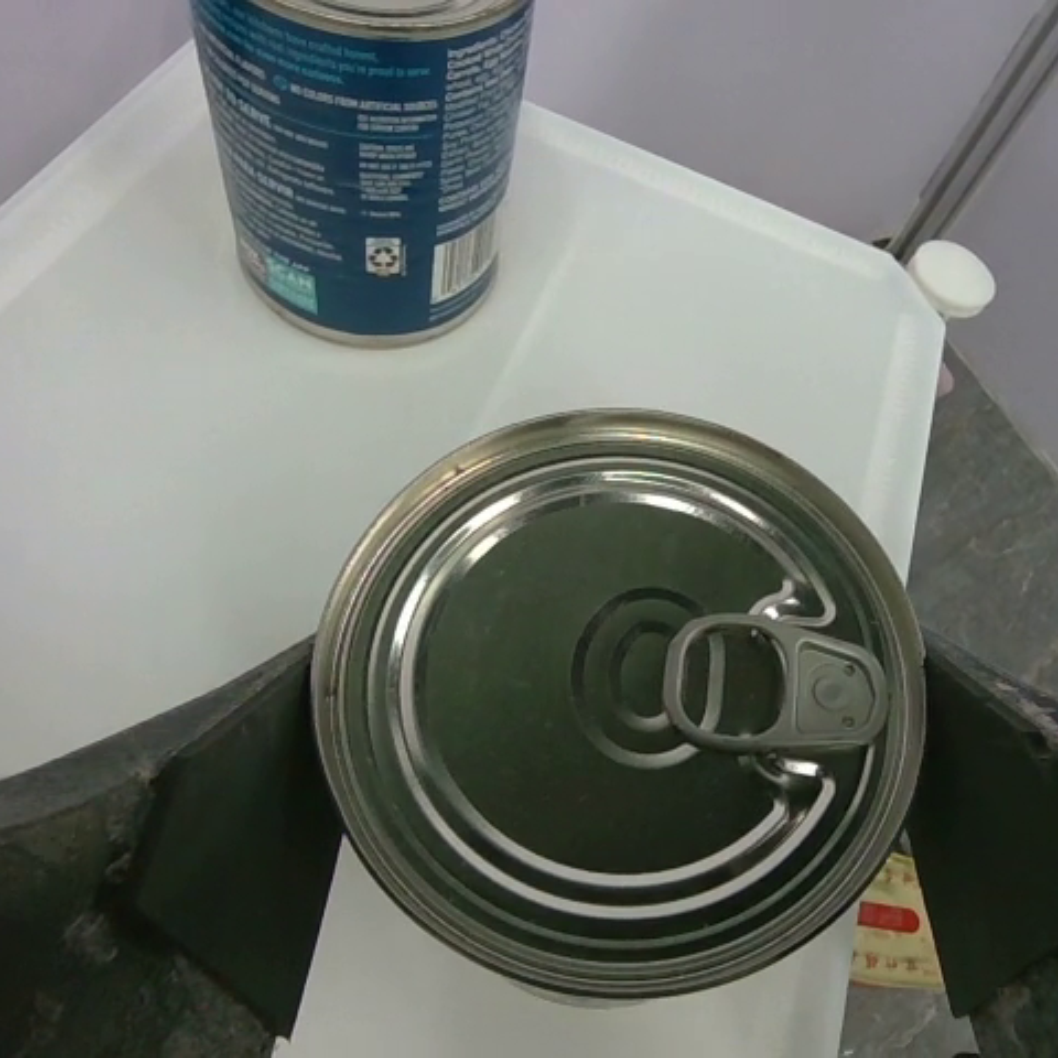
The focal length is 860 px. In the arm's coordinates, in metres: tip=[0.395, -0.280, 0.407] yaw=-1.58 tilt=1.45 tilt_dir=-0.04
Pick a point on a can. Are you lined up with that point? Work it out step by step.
Can: pixel (362, 115)
Going straight down, the gripper lands at: (623, 638)
Error right in the picture: about -0.063 m
Error up in the picture: about 0.125 m
Picture right, in the arm's axes = (cos(yaw), sin(yaw)) = (cos(-1.58), sin(-1.58)) = (-0.009, -1.000)
Picture up, in the arm's axes = (-sin(yaw), cos(yaw)) = (1.000, -0.009)
Move = error right * picture right + error up * picture up = -0.063 * (-0.009, -1.000) + 0.125 * (1.000, -0.009) = (0.126, 0.062) m
Goal = tip + move = (0.395, -0.280) + (0.126, 0.062) = (0.521, -0.218) m
Length of the move = sqrt(0.126^2 + 0.062^2) = 0.140 m
Lined up (within 0.02 m)? 0.140 >= 0.02, so no
